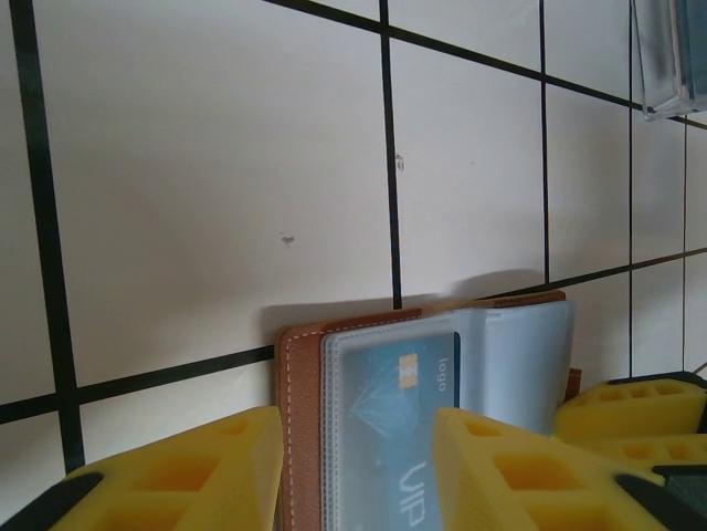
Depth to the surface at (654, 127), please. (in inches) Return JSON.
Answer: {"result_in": 11.5}
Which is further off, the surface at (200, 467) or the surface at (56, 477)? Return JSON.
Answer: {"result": "surface at (56, 477)"}
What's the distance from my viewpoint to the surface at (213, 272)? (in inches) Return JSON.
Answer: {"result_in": 4.5}
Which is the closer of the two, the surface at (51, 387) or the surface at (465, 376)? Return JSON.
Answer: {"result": "surface at (51, 387)"}
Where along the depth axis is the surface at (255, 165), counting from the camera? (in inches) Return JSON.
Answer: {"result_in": 4.7}
